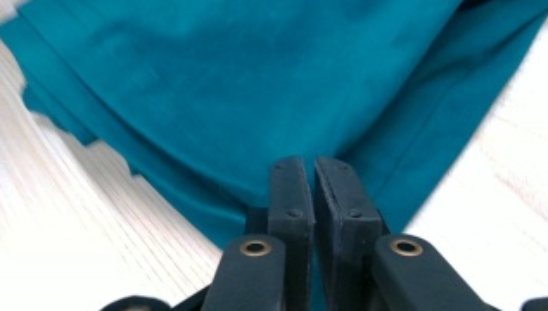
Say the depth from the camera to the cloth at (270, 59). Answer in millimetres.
124 mm.

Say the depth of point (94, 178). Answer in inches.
6.0 in.

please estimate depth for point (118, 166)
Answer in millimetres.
152 mm.

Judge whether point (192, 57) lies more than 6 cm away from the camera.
Yes.

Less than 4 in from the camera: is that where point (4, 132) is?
No.

